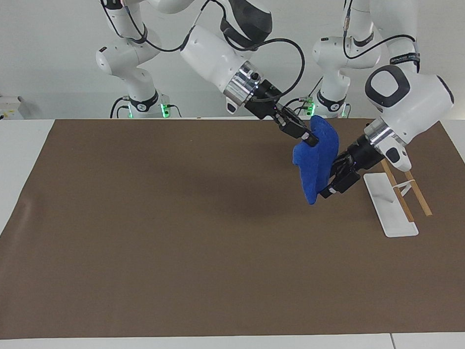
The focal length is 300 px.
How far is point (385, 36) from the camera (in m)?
0.770
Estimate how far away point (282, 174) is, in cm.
108.4
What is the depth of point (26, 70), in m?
1.716
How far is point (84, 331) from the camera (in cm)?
78.1
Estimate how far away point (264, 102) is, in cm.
62.6
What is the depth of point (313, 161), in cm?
68.2
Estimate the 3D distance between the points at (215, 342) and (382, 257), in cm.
54.3
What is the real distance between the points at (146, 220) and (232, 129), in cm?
48.9
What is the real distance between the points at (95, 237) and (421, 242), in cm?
101.3
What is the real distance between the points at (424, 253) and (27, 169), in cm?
135.7
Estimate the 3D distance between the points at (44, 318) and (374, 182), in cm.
108.5
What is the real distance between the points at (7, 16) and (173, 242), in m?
1.452
